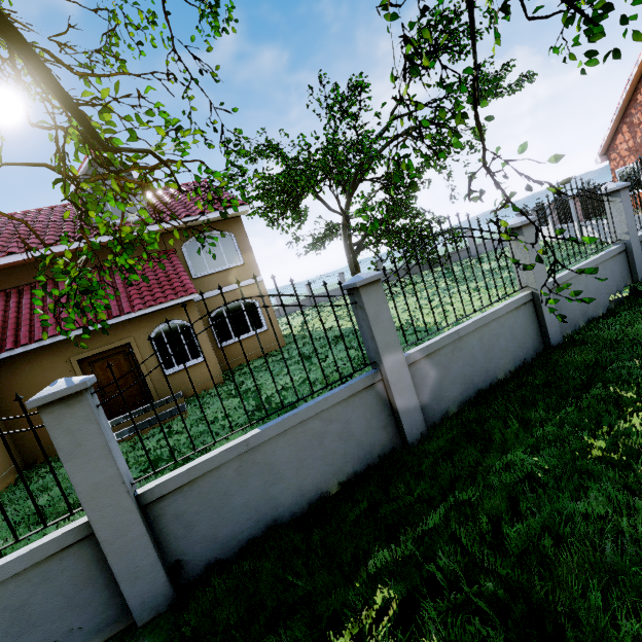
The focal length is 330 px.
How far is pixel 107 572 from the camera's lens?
3318mm

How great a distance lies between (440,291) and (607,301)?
8725 millimetres

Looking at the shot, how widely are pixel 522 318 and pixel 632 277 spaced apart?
4.15m

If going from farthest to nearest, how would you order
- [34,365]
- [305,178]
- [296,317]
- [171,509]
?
[296,317] → [305,178] → [34,365] → [171,509]

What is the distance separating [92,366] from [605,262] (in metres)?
13.9

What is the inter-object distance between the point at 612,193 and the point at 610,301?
8.25ft

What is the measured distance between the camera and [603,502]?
289cm

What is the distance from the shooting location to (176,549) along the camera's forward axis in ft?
11.8

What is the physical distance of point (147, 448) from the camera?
742cm

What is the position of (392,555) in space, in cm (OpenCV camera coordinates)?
(71, 232, 329)

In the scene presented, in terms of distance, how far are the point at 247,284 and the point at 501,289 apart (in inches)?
393

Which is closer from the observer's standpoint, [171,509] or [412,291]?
[171,509]

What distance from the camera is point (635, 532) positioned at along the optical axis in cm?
258

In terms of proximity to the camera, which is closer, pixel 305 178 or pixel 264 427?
pixel 264 427

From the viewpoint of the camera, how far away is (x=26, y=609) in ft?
9.98

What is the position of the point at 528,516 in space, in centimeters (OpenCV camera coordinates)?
(187, 176, 299)

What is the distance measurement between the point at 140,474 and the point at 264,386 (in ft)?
12.2

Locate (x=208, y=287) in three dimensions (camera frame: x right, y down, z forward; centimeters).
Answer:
(-465, -138, 1351)

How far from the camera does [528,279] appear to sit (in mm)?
6236

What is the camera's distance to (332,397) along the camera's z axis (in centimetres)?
442

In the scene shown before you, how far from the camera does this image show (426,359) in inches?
203

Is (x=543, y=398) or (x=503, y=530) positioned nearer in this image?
(x=503, y=530)

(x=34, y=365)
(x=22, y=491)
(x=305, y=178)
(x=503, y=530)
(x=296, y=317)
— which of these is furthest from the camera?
(x=296, y=317)
